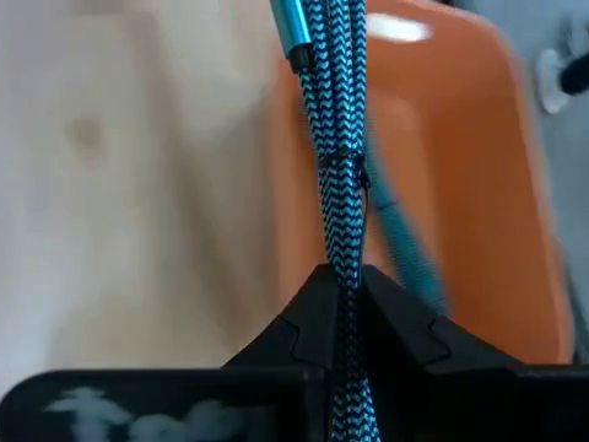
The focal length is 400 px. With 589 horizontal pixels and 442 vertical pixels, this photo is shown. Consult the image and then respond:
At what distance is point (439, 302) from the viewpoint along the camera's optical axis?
9.74 inches

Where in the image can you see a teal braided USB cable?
(336, 111)

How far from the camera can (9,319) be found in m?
0.183

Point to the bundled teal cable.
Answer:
(342, 251)

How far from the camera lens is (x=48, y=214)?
0.643 ft

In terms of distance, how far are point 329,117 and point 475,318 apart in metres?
0.199

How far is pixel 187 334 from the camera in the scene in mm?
208

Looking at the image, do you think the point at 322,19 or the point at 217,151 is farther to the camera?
the point at 217,151

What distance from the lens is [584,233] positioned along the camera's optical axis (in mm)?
1638

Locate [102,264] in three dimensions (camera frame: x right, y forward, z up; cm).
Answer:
(-9.4, 20.0, -2.1)

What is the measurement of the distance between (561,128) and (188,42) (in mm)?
1977

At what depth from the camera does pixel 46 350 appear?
185 millimetres

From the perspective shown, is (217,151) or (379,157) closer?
(217,151)

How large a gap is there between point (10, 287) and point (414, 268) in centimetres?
21.0

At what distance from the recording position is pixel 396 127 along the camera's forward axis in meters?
0.278

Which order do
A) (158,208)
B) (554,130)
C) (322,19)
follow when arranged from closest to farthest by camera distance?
(322,19) → (158,208) → (554,130)

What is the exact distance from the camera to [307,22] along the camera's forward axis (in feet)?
0.337

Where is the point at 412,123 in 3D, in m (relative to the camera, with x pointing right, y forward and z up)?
(0.085, 0.281, 0.070)

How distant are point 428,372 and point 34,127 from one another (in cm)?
21.6
